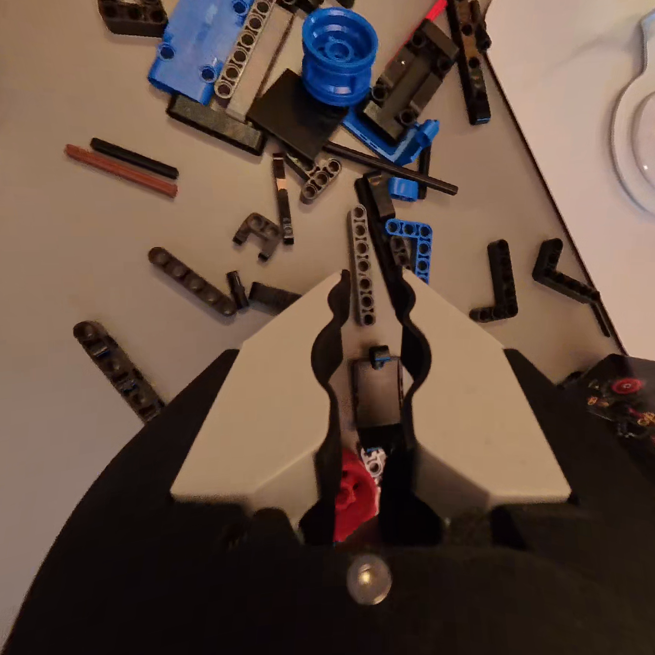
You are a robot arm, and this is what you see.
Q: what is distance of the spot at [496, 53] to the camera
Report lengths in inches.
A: 7 in.
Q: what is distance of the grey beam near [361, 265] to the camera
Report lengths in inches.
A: 7 in.
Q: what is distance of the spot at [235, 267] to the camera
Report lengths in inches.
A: 7 in.
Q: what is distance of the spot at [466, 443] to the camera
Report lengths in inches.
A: 3 in.
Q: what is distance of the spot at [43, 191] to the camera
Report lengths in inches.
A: 6 in.
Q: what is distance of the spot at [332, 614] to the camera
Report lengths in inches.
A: 2 in.
